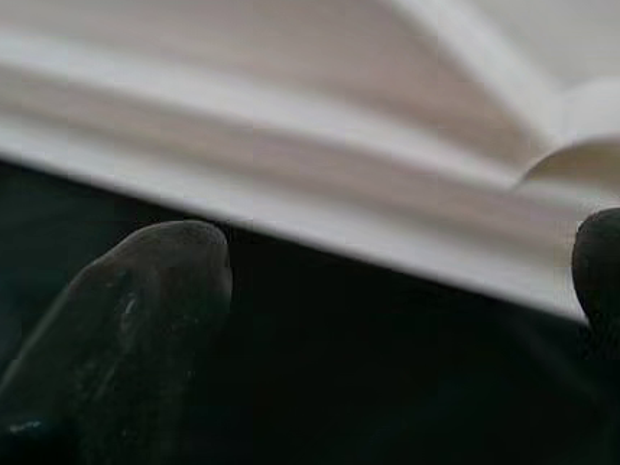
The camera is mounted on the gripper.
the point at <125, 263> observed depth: 7.5 cm
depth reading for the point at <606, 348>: 8.7 cm
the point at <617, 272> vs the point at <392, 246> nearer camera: The point at <617, 272>
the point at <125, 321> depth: 6.6 cm
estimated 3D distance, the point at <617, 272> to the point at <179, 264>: 6.3 cm
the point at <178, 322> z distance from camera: 7.9 cm
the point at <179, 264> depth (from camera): 8.2 cm
